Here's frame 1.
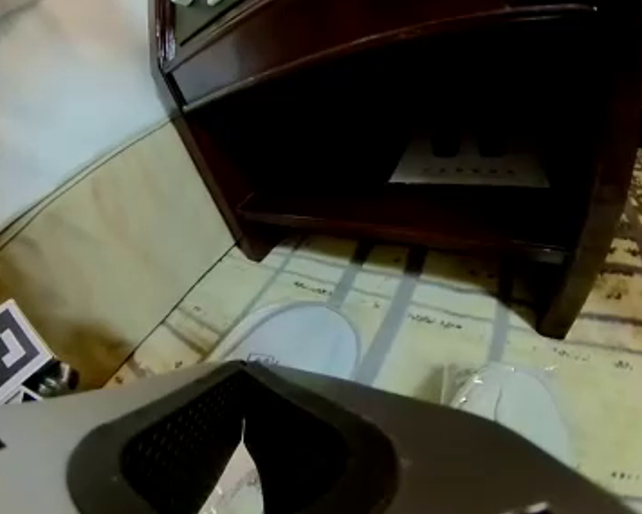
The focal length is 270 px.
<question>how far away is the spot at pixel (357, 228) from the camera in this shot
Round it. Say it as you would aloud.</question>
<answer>Thirty-three centimetres</answer>
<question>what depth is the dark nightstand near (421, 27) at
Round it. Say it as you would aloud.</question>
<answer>Sixteen centimetres</answer>
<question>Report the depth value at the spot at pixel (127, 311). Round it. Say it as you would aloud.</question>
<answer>Thirty-six centimetres</answer>
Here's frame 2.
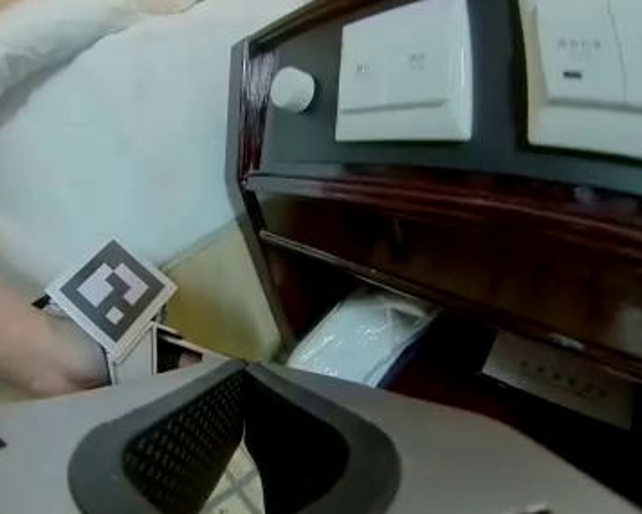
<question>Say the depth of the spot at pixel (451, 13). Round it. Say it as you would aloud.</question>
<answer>Twelve centimetres</answer>
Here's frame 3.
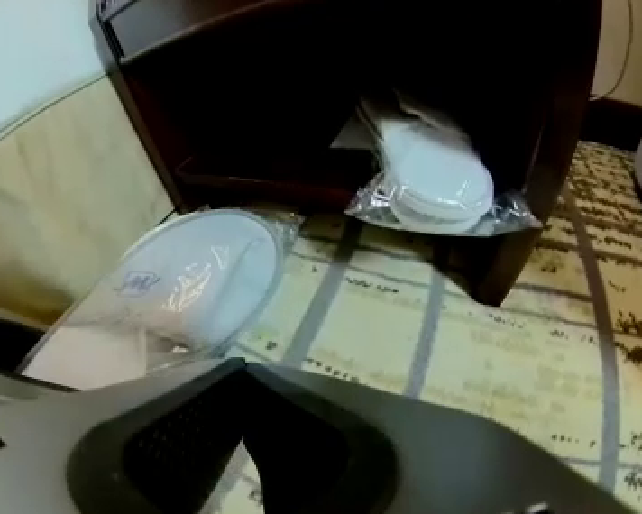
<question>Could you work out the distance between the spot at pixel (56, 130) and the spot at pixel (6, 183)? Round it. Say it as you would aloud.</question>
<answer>Ten centimetres</answer>
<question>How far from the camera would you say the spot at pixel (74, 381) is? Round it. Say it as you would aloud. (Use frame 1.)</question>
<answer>Eighteen centimetres</answer>
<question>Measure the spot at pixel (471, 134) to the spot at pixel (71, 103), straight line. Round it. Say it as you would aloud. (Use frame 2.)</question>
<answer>Thirty-two centimetres</answer>
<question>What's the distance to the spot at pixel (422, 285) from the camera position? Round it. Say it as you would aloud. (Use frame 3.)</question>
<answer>Thirty-four centimetres</answer>
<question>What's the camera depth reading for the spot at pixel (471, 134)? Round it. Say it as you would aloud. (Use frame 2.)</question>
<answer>Thirteen centimetres</answer>
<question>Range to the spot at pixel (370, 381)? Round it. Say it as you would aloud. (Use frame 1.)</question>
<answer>Thirty centimetres</answer>
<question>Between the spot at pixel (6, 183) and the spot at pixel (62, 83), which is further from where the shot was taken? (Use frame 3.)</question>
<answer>The spot at pixel (62, 83)</answer>
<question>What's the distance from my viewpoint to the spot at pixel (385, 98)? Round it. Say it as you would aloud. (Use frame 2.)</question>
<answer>Fifteen centimetres</answer>
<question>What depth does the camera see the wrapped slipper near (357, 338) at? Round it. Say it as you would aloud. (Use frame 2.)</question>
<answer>Thirty-two centimetres</answer>
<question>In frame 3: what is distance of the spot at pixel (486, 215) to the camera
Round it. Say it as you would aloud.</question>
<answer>Twenty centimetres</answer>
